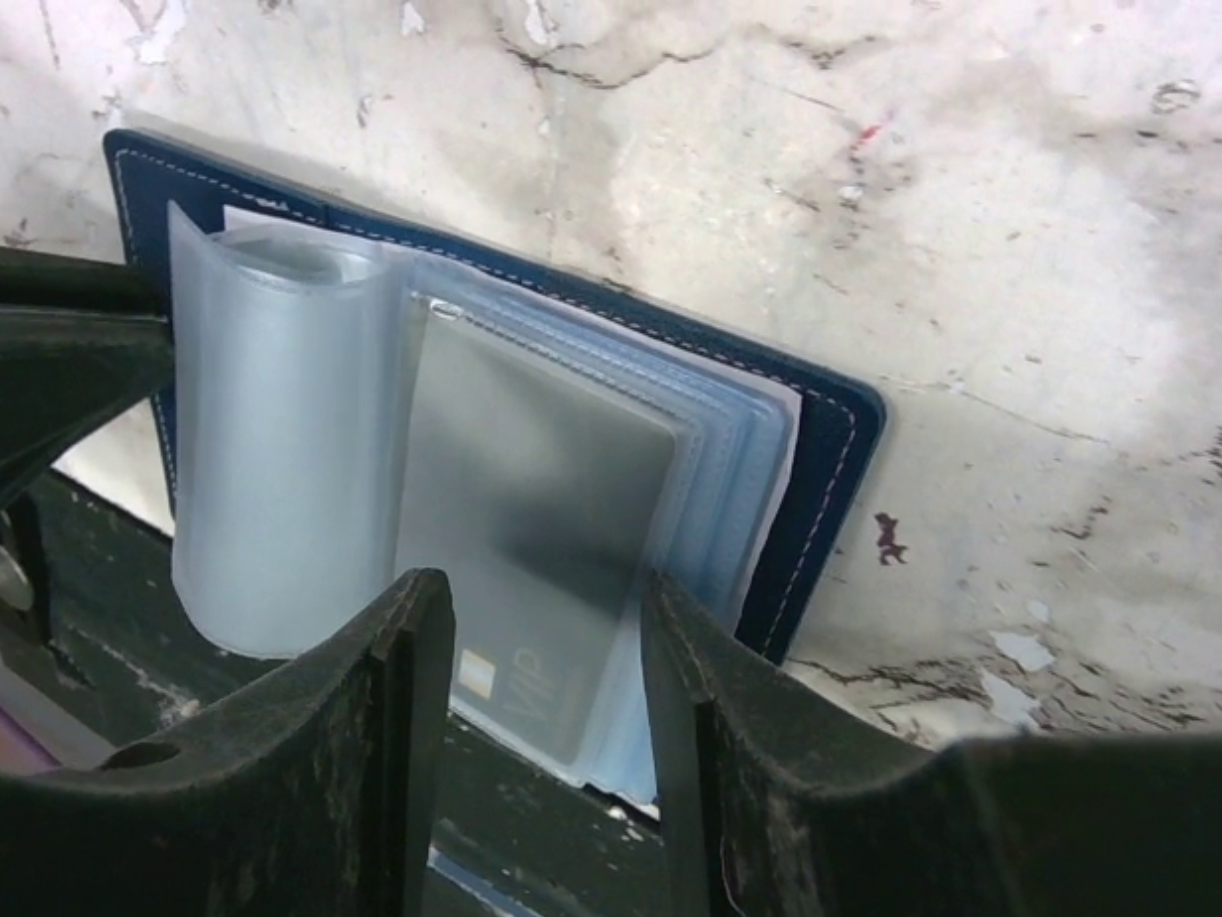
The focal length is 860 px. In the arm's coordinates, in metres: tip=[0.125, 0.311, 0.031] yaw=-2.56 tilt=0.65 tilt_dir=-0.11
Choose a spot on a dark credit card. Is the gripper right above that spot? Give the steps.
Dark credit card: at (530, 477)
Going straight down, the gripper lands at: (584, 553)
Gap right in the image ≈ -0.011 m
Gap up in the image ≈ 0.013 m
Image right, in the arm's axes = (cos(yaw), sin(yaw)) = (cos(-2.56), sin(-2.56)) = (-0.836, -0.549)
Image up, in the arm's axes = (-sin(yaw), cos(yaw)) = (0.549, -0.836)
Move = gap right × image right + gap up × image up = -0.011 × (-0.836, -0.549) + 0.013 × (0.549, -0.836) = (0.016, -0.005) m
Target = tip + move = (0.125, 0.311) + (0.016, -0.005) = (0.141, 0.306) m
Distance to move = √(0.016² + (-0.005)²) = 0.017 m
Lined up (within 0.02 m)? 0.017 < 0.02, so yes
